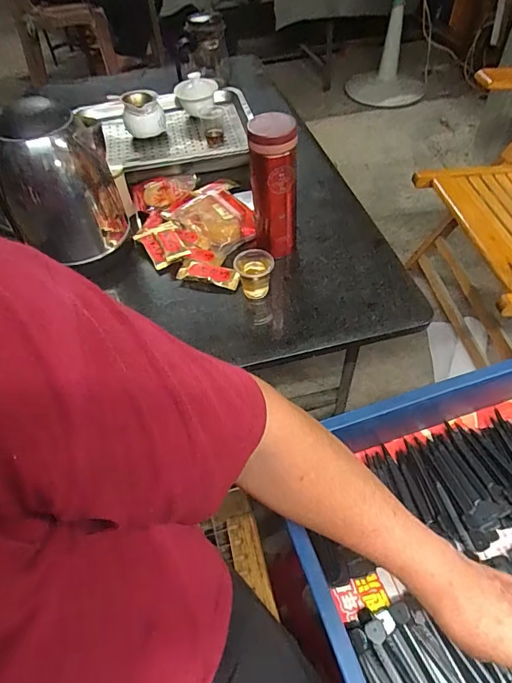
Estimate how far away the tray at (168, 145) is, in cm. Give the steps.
Endpoints: (74, 113), (243, 94)
Actual size ≈ 32.3 cm
Size in pixels = √((243 − 74)² + (113 − 94)²) = 170 px
Focal length ≈ 440 px
Distance = focal length × actual size / size in pixels = 440 × 32.3 / 170 = 83.6 cm
